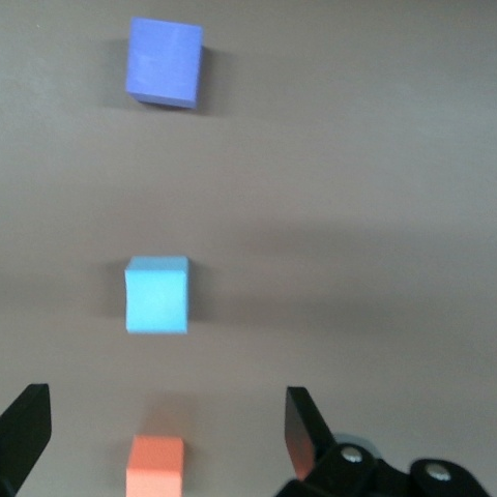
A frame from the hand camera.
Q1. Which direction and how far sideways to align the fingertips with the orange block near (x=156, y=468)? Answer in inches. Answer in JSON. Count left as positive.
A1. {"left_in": 1.3}

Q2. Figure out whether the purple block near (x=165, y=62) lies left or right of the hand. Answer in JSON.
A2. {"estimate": "left"}

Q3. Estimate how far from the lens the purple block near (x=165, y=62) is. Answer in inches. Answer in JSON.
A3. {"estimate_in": 13.4}

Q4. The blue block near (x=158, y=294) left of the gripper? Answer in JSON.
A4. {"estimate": true}

